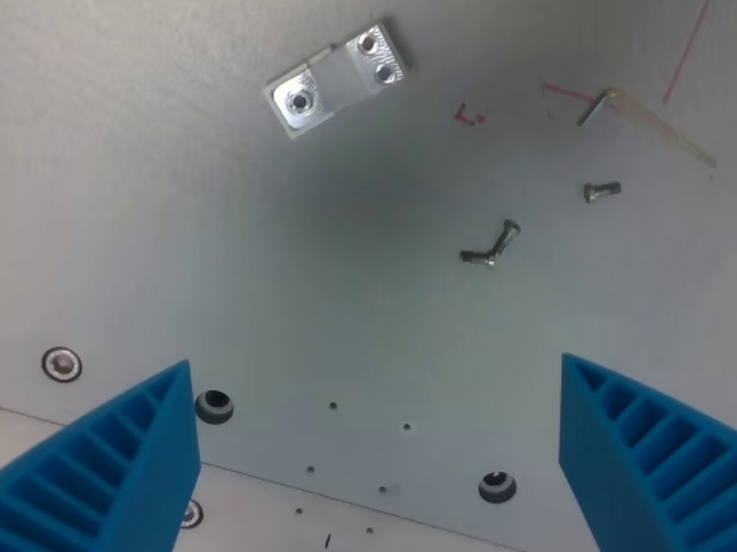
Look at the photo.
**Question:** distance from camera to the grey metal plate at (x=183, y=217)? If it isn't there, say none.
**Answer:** 38.6 centimeters.

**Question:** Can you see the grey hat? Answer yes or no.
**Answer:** No.

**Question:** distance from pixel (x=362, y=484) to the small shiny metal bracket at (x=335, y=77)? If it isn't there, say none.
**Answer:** 19.4 centimeters.

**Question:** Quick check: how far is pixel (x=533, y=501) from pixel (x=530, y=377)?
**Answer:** 6.6 centimeters.

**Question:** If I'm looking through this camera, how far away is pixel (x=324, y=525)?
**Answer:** 43.8 centimeters.

